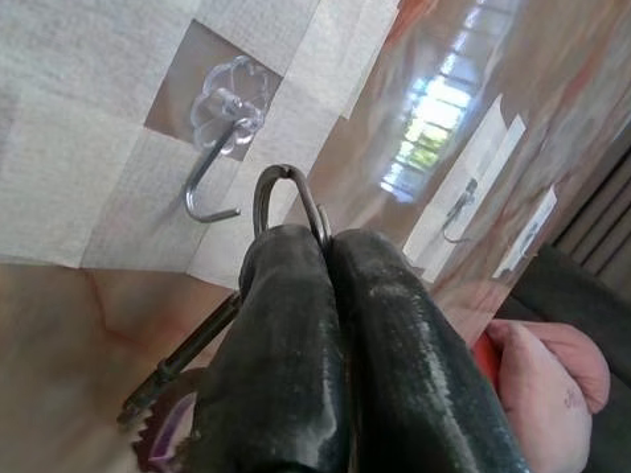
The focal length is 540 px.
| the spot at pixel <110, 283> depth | 11.7 cm |
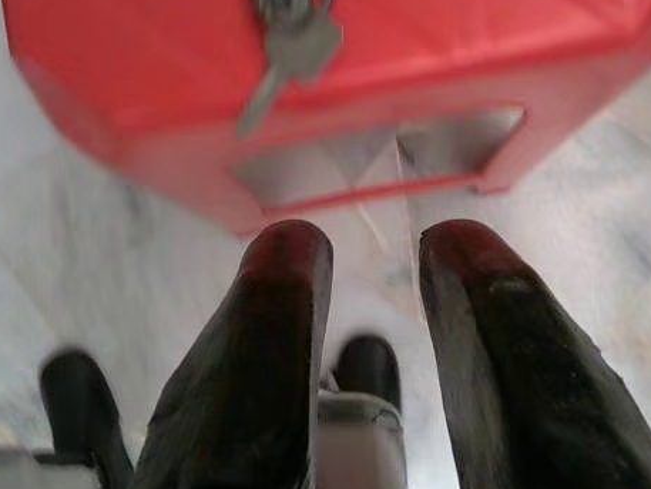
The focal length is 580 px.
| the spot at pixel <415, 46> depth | 20.1 cm |
